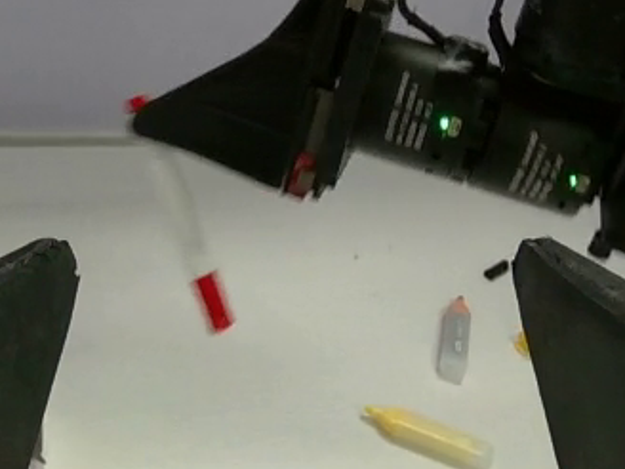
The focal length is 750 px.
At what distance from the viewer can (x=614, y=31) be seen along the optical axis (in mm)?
268

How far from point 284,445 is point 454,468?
13.0cm

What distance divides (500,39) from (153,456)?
35.9cm

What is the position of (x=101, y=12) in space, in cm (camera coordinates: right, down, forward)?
(-20.4, -21.5, 70.8)

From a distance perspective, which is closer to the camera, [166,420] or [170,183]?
[166,420]

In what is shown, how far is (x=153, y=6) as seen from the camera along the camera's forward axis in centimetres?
72.3

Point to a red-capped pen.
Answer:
[212, 298]

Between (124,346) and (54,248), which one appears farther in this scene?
(124,346)

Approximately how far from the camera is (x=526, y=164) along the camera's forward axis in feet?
1.004

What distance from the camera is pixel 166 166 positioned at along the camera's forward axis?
0.755 m

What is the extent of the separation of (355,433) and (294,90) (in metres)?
0.328

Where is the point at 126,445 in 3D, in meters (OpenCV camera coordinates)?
(-0.124, 0.140, 0.513)

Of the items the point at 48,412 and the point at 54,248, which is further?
the point at 48,412

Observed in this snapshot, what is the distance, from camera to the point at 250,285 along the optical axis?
2.166 ft

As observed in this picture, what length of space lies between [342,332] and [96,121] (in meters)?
0.354

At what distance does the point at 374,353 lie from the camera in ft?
2.092

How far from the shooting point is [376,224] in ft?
2.562

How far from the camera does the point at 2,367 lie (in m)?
0.121
